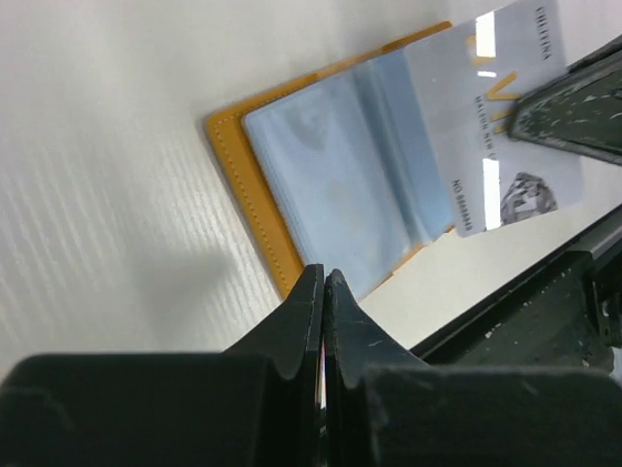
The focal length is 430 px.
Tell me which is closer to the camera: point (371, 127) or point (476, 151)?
point (476, 151)

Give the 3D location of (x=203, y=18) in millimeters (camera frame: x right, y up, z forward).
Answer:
(-40, 81, 161)

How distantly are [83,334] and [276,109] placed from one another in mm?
106

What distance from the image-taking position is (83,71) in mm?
140

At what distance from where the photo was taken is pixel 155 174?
6.08 inches

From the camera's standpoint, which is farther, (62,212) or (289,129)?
(289,129)

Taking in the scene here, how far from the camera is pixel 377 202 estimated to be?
212mm

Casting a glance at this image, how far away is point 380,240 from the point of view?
8.44 inches

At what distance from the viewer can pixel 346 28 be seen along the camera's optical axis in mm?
199

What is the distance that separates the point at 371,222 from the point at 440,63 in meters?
0.08

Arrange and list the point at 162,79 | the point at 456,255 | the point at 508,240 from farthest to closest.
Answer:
the point at 508,240
the point at 456,255
the point at 162,79

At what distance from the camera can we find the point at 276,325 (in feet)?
0.31

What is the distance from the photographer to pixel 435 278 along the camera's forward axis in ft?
0.80

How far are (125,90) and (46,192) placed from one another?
1.68 inches

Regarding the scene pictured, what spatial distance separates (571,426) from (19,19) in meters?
0.17

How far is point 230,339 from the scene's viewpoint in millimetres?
174

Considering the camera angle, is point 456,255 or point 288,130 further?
point 456,255

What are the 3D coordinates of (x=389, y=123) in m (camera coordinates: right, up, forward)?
(0.039, 0.054, 0.212)

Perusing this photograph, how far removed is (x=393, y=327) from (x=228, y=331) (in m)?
0.09

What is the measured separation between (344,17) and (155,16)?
0.09 m

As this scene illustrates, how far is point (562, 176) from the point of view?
17.0cm

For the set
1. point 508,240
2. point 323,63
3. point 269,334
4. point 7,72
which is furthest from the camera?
point 508,240

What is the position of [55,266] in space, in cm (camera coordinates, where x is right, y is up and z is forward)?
(-8.1, -1.1, 13.8)
